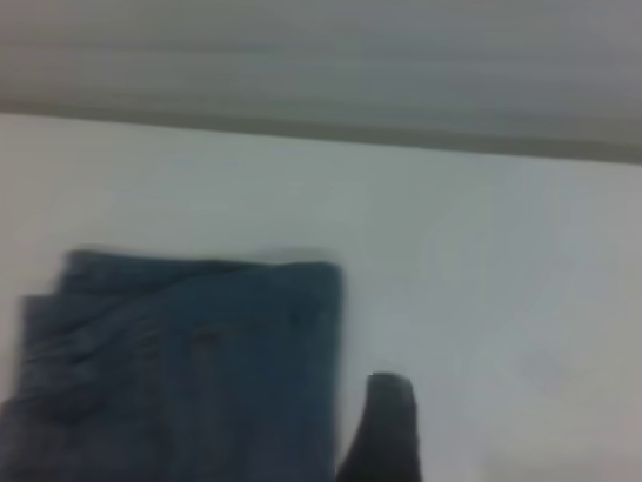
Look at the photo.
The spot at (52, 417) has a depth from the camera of 57.6cm.
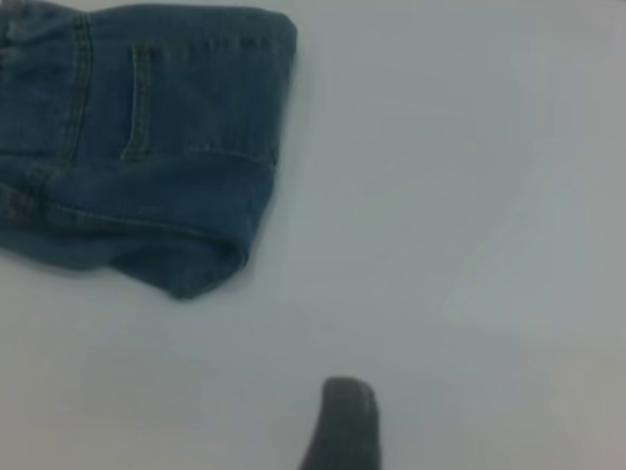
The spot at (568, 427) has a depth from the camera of 46.2cm.
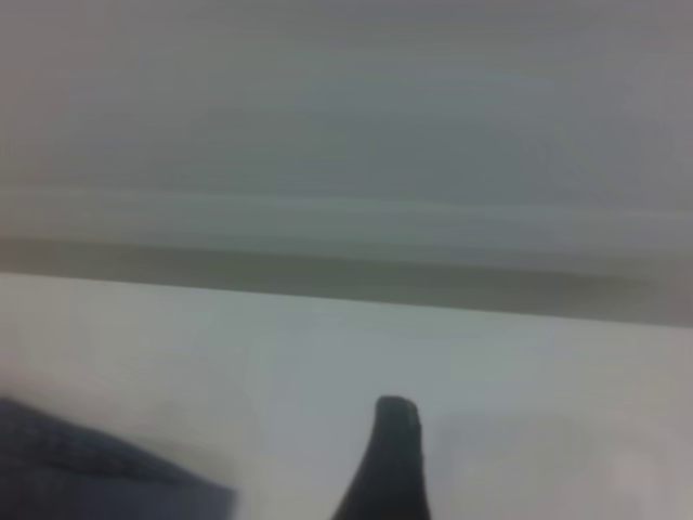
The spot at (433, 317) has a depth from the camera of 53.5cm.
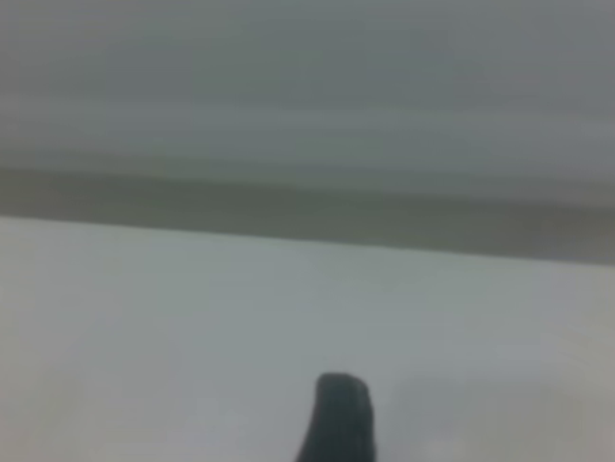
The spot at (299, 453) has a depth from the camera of 49.0cm.
